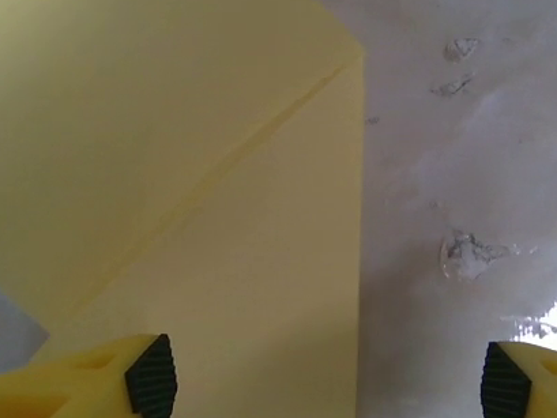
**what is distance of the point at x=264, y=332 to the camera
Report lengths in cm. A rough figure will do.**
12 centimetres

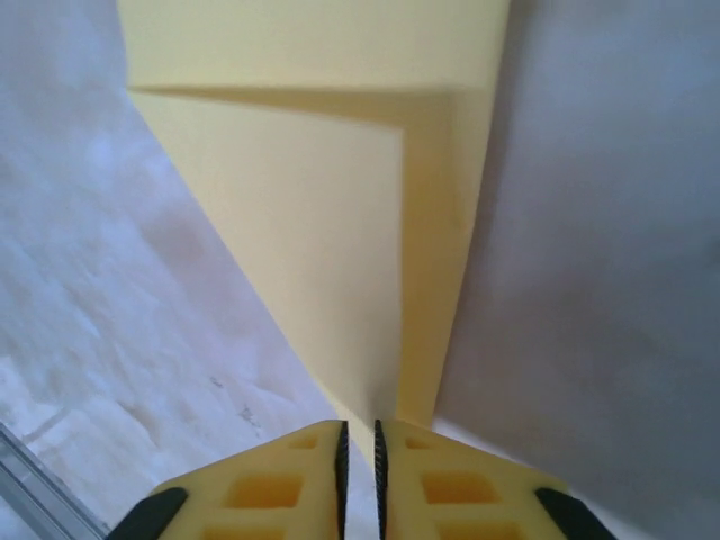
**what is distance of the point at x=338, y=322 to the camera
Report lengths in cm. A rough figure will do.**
11 centimetres

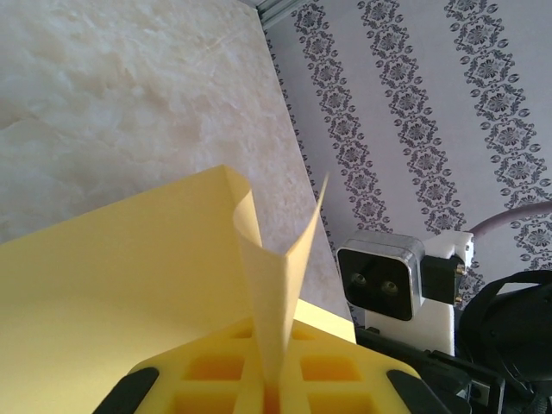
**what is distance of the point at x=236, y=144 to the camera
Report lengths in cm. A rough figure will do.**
51 centimetres

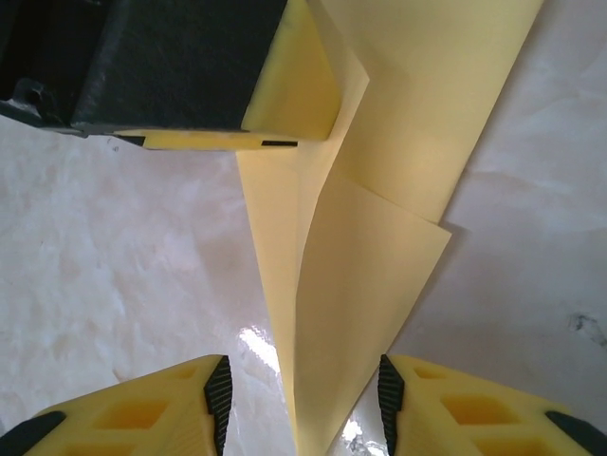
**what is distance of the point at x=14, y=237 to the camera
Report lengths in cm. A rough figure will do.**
25 centimetres

